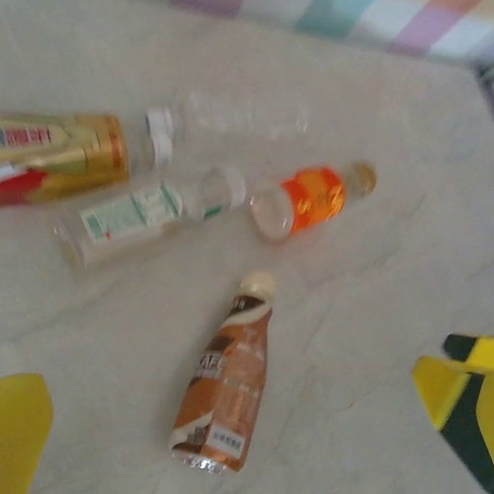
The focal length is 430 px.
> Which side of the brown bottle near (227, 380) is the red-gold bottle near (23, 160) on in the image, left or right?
Left.
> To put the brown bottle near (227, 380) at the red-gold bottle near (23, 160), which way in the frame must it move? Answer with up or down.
Up.
